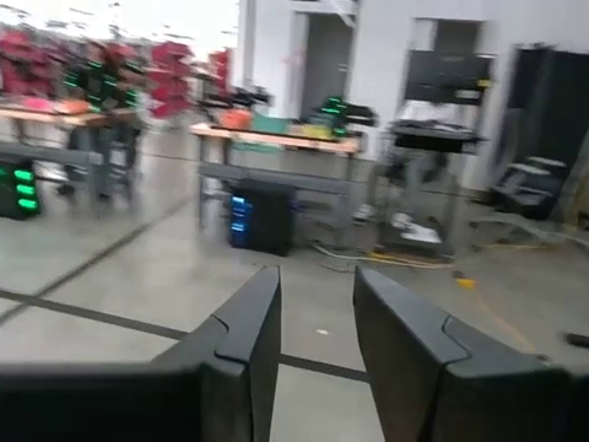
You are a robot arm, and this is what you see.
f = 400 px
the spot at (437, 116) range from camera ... 2.8 metres
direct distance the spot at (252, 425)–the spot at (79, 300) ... 2.4 metres
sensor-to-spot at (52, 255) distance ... 2.5 metres
